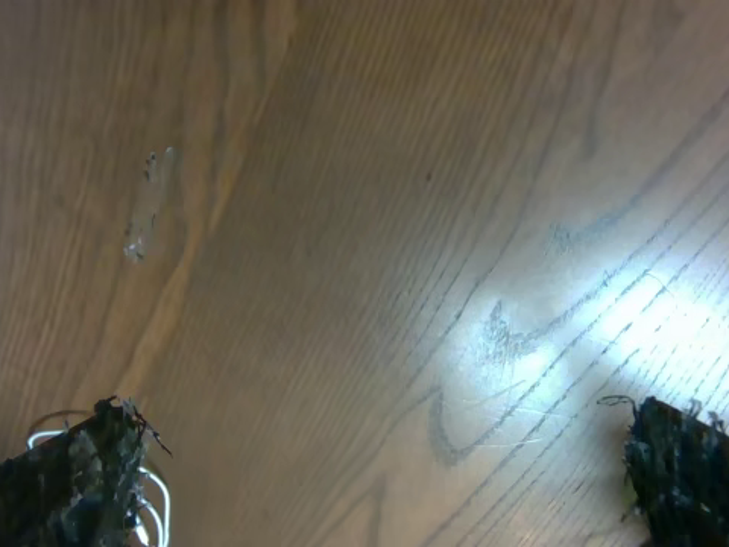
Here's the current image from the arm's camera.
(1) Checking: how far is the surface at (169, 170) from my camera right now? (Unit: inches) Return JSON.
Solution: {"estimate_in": 11.9}
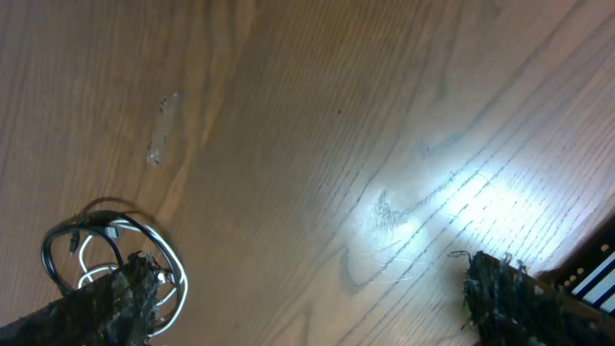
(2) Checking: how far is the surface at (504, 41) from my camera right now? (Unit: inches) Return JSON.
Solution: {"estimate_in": 10.0}
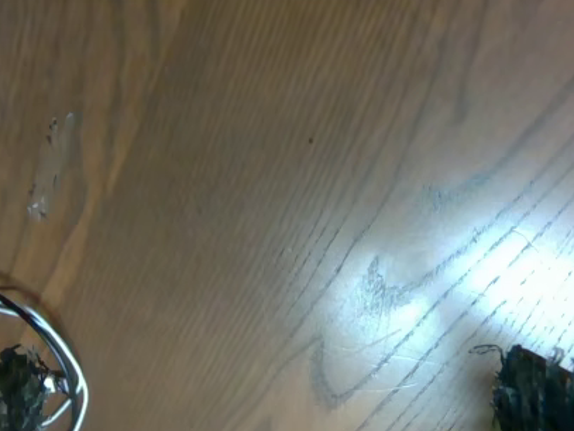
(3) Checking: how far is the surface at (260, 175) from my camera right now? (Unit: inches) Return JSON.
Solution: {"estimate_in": 11.8}
